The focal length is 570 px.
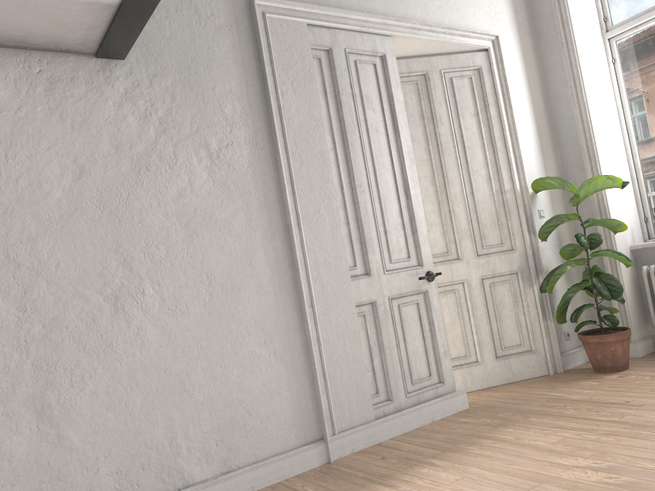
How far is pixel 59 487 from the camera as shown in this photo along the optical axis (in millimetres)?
2639

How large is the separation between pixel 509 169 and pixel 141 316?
10.8ft

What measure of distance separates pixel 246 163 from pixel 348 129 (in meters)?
0.87

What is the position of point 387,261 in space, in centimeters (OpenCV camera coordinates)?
(42, 8, 397)

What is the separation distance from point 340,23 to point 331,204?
1307mm

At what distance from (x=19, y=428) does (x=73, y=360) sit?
366 mm

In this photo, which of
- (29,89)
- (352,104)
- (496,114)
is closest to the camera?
(29,89)

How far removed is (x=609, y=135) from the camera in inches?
199

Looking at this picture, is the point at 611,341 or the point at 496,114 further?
the point at 496,114

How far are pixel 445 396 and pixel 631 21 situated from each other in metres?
3.72

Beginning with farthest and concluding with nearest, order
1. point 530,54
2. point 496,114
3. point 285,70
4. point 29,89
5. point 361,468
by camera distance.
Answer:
point 530,54
point 496,114
point 285,70
point 361,468
point 29,89

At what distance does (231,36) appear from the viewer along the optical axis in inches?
137

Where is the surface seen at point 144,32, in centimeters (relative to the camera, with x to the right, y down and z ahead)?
(-103, -122, 318)

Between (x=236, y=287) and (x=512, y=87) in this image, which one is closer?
(x=236, y=287)

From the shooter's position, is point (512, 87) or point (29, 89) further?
point (512, 87)

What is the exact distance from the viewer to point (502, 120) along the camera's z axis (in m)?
4.84

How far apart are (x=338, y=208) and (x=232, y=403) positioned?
1.43 m

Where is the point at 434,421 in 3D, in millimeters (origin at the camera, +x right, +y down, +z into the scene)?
(738, 1180, 3907)

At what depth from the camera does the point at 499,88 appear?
4.87m

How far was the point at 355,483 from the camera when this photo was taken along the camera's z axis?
118 inches

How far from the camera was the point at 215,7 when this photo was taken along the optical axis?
346cm

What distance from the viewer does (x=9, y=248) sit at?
2.67m

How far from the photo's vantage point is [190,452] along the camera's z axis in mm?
2995
